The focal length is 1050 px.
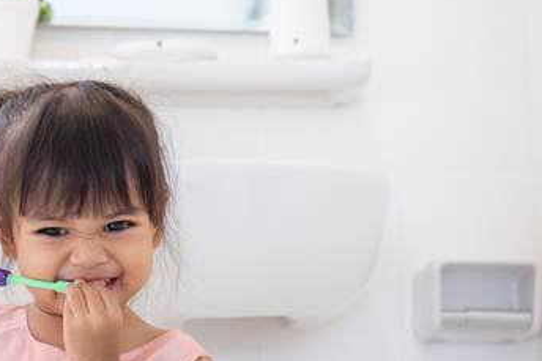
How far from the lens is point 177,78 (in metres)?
1.67

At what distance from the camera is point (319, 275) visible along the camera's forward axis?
142 cm

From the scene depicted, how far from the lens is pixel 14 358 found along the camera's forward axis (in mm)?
1037

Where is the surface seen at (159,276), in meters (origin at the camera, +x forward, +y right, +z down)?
(1.39, -0.15, 0.13)

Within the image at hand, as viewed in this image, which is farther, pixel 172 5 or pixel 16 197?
pixel 172 5

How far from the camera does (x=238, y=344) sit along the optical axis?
1.69m

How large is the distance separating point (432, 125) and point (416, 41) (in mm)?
153

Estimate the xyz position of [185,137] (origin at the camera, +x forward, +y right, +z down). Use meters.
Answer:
(1.75, -0.14, -0.07)

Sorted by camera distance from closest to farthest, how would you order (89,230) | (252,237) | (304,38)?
(89,230) → (252,237) → (304,38)

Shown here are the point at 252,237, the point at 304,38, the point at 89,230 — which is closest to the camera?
the point at 89,230

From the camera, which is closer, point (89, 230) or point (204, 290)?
point (89, 230)

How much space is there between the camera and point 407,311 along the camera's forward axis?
1.75m

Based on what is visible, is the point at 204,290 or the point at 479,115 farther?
the point at 479,115

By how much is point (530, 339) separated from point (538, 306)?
0.12 m

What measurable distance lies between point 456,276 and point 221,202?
526 mm

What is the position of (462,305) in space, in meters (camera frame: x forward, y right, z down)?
(1.72, 0.31, 0.20)

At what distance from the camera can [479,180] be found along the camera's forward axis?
71.3 inches

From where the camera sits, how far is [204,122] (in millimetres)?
1763

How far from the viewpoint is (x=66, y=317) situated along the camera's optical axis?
0.90 m

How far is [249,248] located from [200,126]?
43 cm

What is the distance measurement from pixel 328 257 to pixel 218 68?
413 millimetres

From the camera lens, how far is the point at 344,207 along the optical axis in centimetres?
141

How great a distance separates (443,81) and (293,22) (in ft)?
0.96
